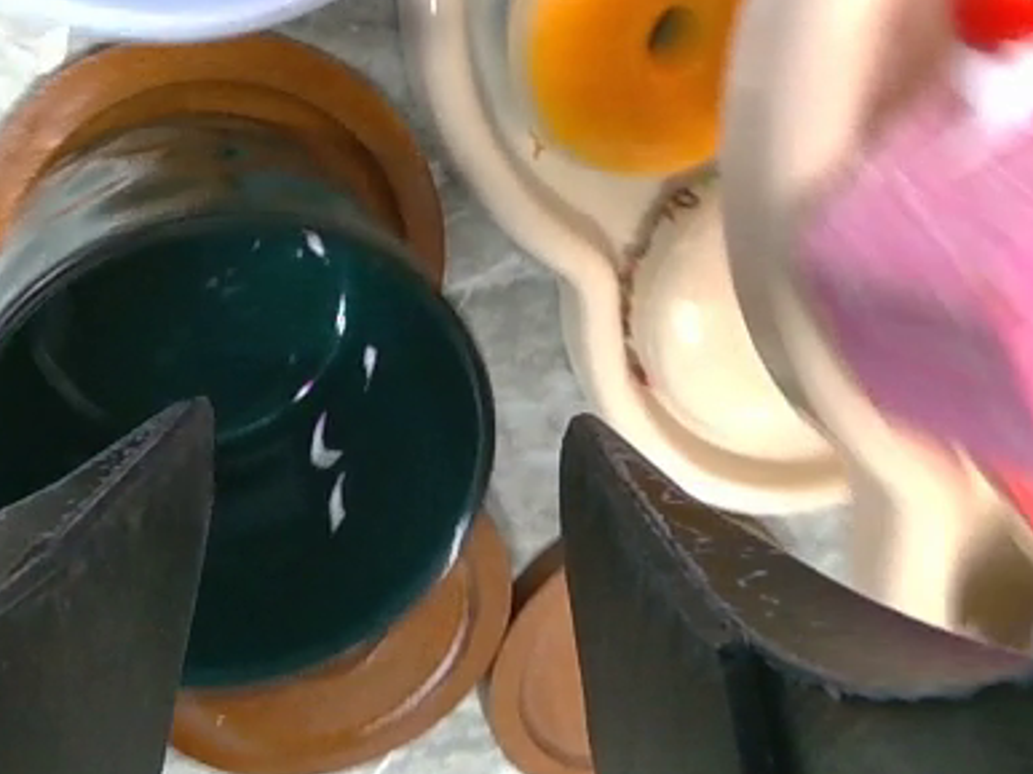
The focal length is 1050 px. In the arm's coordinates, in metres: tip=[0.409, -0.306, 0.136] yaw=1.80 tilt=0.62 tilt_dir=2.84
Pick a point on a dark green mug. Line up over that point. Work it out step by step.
Dark green mug: pixel (183, 261)
Where the gripper would land: (259, 246)
Offset right in the picture ≈ -0.016 m
Offset up in the picture ≈ -0.003 m
Picture right, in the arm's axes = (cos(yaw), sin(yaw)) = (cos(1.80), sin(1.80)) = (-0.227, 0.974)
Picture up, in the arm's axes = (-sin(yaw), cos(yaw)) = (-0.974, -0.227)
Move = offset right × picture right + offset up × picture up = -0.016 × (-0.227, 0.974) + (-0.003) × (-0.974, -0.227) = (0.007, -0.015) m
New position = tip + move = (0.409, -0.306) + (0.007, -0.015) = (0.416, -0.321) m
Length of the move = √(0.007² + (-0.015)²) = 0.017 m
Lined up already (within 0.02 m)? 0.017 < 0.02, so yes
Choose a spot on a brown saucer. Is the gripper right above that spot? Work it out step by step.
Brown saucer: pixel (338, 716)
Where the gripper would land: (259, 246)
Offset right in the picture ≈ 0.018 m
Offset up in the picture ≈ -0.150 m
Picture right, in the arm's axes = (cos(yaw), sin(yaw)) = (cos(1.80), sin(1.80)) = (-0.227, 0.974)
Picture up, in the arm's axes = (-sin(yaw), cos(yaw)) = (-0.974, -0.227)
Move = offset right × picture right + offset up × picture up = 0.018 × (-0.227, 0.974) + (-0.150) × (-0.974, -0.227) = (0.142, 0.052) m
New position = tip + move = (0.409, -0.306) + (0.142, 0.052) = (0.551, -0.254) m
Length of the move = √(0.142² + 0.052²) = 0.151 m
Lined up (within 0.02 m)? 0.151 ≥ 0.02, so no
